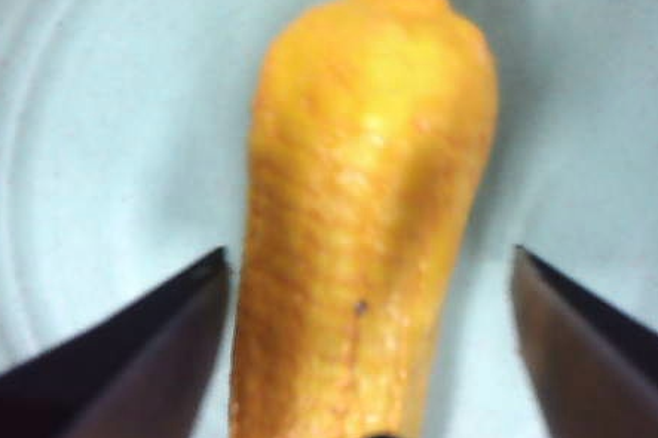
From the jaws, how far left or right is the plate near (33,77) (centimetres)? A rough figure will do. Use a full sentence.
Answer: The lateral offset of the plate near (33,77) from the gripper fingertips is 7 centimetres left.
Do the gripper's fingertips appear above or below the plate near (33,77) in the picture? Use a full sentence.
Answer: The gripper's fingertips appear below the plate near (33,77) in the picture.
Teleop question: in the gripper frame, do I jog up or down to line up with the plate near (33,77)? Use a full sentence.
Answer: In the end effector's frame, the vertical direction toward the plate near (33,77) is up.
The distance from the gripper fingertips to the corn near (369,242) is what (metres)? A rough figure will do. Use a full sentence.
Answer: The corn near (369,242) sits 0.03 metres from the gripper's fingertips.
